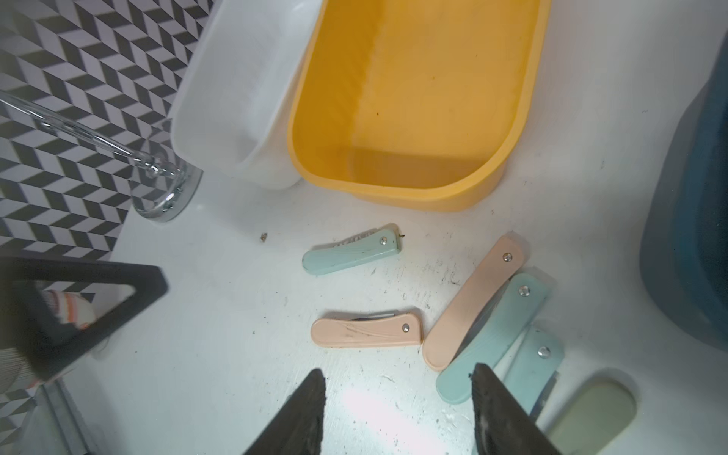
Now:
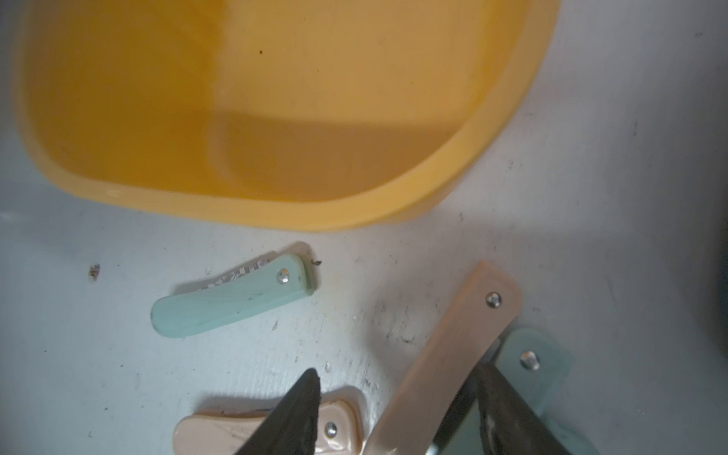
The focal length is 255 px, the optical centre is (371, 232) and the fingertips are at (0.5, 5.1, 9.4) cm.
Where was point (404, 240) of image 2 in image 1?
[456, 224]
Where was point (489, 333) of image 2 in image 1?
[503, 276]
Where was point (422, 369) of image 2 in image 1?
[461, 296]
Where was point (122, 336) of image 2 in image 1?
[279, 275]
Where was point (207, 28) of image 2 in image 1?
[350, 100]
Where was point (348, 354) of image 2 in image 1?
[417, 289]
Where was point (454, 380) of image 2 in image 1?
[480, 303]
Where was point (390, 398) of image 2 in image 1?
[441, 314]
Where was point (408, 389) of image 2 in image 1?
[452, 308]
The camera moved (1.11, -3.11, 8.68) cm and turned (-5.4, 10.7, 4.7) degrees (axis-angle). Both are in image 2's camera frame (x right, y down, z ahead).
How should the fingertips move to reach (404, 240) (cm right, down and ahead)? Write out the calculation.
In image 1: (456, 224)
Lens distortion: small
With the camera's turn undone = (456, 224) rotated by (5.4, -10.7, -4.7) degrees = (404, 196)
Disparity in y = 196 - 240 = -44 px
Pixels from centre = 196 - 232 = -36 px
Depth = (focal length × move down - pixels from centre × move ahead) / disparity = (255 × (-3.11) - (-36) × 8.68) / (-44) = (-793.05 - (-312.48)) / (-44) = -480.57 / (-44) = 10.9 cm
Right of the camera = (x - centre x) × depth / focal length = (404 - 371) × 10.9 / 255 = 1.4 cm
Down from the camera = (y - centre y) × depth / focal length = (240 - 232) × 10.9 / 255 = 0.3 cm
Offset = (right, down, depth) - fingertips = (1.4, 0.3, 10.9) - (0.5, 5.1, 9.4) = (0.9, -4.8, 1.5) cm
If I closed now, would that point be between the fingertips? no
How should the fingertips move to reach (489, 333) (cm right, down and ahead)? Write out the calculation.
In image 1: (503, 276)
Lens distortion: small
With the camera's turn undone = (503, 276) rotated by (5.4, -10.7, -4.7) degrees = (448, 241)
Disparity in y = 241 - 333 = -92 px
Pixels from centre = 241 - 232 = 9 px
Depth = (focal length × move down - pixels from centre × move ahead) / disparity = (255 × (-3.11) - 9 × 8.68) / (-92) = (-793.05 - 78.12) / (-92) = -871.17 / (-92) = 9.5 cm
Right of the camera ≈ 4.4 cm
Down from the camera ≈ 3.5 cm
Offset = (right, down, depth) - fingertips = (4.4, 3.5, 9.5) - (0.5, 5.1, 9.4) = (3.9, -1.6, 0.1) cm
If I closed now, would that point be between the fingertips? maybe
